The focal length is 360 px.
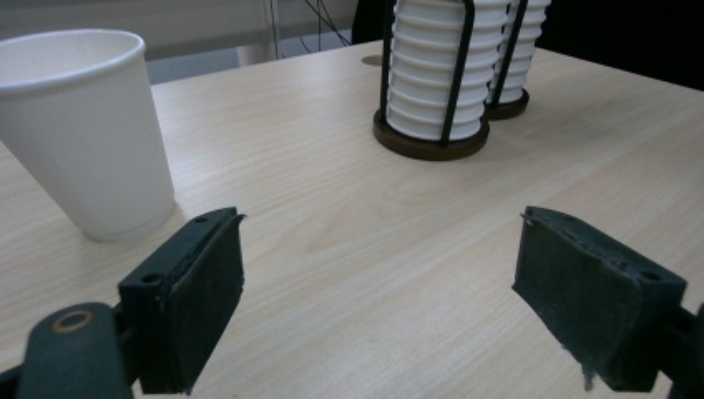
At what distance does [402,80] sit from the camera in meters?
0.290

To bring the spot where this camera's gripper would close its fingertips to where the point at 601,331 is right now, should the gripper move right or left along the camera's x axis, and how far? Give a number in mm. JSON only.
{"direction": "right", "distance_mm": 39}

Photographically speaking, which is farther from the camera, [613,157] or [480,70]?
[613,157]

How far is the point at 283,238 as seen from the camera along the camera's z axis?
230mm

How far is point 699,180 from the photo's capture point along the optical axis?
0.947ft

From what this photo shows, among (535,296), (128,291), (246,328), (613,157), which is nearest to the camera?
(128,291)

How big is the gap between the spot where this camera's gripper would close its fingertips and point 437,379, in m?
0.091

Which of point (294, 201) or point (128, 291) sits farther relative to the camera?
point (294, 201)

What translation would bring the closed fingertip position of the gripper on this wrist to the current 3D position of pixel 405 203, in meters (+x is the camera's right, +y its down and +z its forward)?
(0.029, -0.005, 0.146)

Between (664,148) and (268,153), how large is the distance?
0.359m

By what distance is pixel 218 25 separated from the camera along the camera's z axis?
4.971 feet

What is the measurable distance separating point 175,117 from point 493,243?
1.057ft

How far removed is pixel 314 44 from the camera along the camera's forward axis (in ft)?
6.163

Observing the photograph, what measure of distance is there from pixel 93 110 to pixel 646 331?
22.0cm

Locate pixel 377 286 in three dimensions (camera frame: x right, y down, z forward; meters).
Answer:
(0.014, 0.048, 0.201)

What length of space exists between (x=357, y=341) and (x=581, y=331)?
0.117 m

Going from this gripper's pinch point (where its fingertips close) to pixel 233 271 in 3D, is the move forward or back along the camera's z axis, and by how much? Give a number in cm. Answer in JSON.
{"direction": "back", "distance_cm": 2.2}

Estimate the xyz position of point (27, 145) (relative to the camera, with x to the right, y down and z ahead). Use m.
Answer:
(-0.159, -0.027, 0.175)

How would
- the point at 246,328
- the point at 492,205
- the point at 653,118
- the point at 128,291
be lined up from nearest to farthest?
the point at 128,291
the point at 246,328
the point at 492,205
the point at 653,118

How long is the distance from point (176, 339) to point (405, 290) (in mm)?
149

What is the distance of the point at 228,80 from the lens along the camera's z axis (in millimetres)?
448

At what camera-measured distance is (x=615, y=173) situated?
0.295m

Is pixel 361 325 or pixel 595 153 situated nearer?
pixel 361 325

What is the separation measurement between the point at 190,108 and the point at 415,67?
0.246 metres

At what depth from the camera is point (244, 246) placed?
0.223 m

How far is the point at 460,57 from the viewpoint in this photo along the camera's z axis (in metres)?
0.253

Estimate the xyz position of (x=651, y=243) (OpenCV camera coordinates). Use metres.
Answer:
(0.194, 0.028, 0.232)
